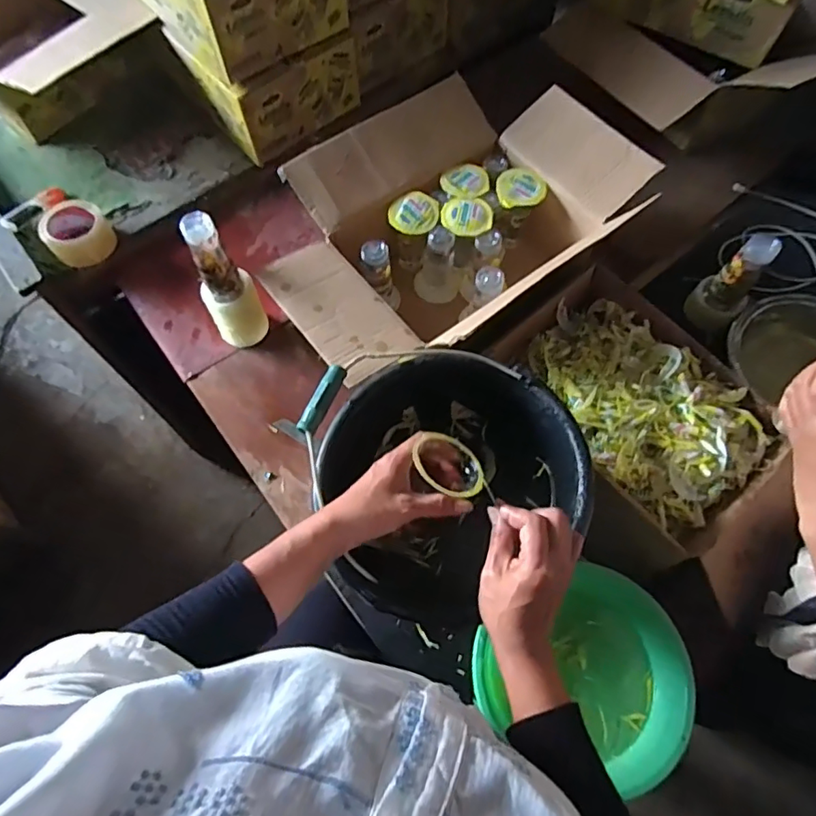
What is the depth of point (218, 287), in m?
0.742
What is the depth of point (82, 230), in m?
0.865
